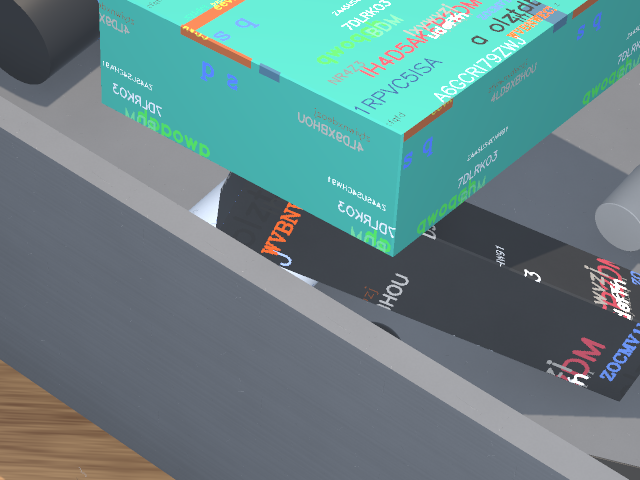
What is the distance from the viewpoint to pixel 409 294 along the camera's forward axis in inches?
34.17

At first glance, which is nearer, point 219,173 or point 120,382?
point 120,382

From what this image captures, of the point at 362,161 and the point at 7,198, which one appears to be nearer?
the point at 362,161

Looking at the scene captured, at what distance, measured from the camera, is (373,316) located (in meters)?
0.943

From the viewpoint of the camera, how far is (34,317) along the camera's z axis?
2.872 feet

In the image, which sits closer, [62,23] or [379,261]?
[379,261]

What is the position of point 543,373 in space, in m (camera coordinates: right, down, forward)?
(0.104, 0.062, 0.921)

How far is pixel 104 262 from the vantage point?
80.2cm

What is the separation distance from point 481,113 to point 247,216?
0.116 metres

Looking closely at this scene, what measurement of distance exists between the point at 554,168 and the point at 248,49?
268mm

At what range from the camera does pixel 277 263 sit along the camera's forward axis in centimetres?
86.0

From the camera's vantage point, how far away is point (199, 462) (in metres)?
0.856

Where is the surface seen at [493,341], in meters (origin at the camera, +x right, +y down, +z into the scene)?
(0.077, 0.045, 0.882)

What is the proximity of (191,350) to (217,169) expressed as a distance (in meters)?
0.222

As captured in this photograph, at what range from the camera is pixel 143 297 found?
2.619 feet

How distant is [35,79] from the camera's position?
3.397ft

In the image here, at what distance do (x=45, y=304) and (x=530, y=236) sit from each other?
8.56 inches
